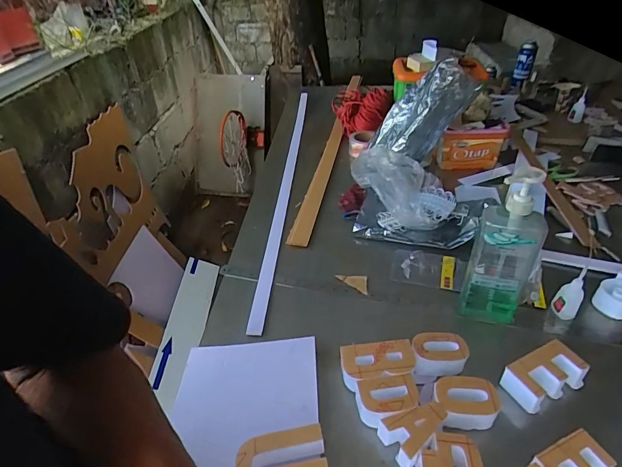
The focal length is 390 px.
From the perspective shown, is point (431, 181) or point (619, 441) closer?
point (619, 441)

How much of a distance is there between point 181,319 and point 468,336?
4.592ft

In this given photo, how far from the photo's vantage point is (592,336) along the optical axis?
0.685 metres

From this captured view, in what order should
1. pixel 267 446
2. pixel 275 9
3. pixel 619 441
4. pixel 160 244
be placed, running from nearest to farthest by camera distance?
pixel 267 446 → pixel 619 441 → pixel 160 244 → pixel 275 9

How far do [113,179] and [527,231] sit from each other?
1.520m

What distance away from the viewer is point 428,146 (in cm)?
105.6

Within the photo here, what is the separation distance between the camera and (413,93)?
106.3 cm

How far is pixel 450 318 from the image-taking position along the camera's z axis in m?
0.723

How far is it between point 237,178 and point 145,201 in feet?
1.712

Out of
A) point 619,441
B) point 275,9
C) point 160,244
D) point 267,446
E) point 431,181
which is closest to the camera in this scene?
point 267,446

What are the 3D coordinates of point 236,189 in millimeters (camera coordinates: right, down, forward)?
(-446, -263, 2319)

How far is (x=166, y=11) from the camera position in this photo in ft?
6.700

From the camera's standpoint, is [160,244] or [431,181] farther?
[160,244]

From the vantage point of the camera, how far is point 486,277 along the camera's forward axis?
64.2 cm

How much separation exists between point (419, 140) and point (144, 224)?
4.093 ft

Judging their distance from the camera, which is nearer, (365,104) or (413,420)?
(413,420)

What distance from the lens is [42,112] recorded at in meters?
1.219

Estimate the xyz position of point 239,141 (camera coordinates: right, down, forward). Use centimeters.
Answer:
(-38.9, -50.4, 212.7)

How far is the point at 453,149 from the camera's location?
3.691 feet

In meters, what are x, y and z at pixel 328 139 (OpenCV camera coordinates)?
(0.062, -0.327, 1.362)

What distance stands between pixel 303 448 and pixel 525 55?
1754 mm

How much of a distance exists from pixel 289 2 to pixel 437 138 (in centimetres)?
121.2

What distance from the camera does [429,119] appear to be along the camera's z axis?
1037 mm
